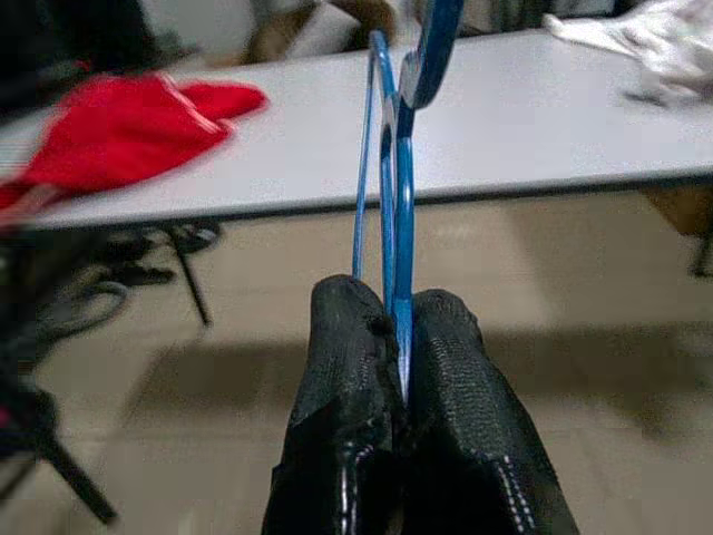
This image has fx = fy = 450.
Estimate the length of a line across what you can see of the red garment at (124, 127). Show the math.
Physical size ~ 29.1 cm
Edge pixels: (28, 159), (255, 86)
Size in the image = sqrt((255 - 28)**2 + (159 - 86)**2) = 238 px
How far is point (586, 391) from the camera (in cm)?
93.7
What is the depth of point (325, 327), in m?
0.076
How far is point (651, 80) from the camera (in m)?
0.458
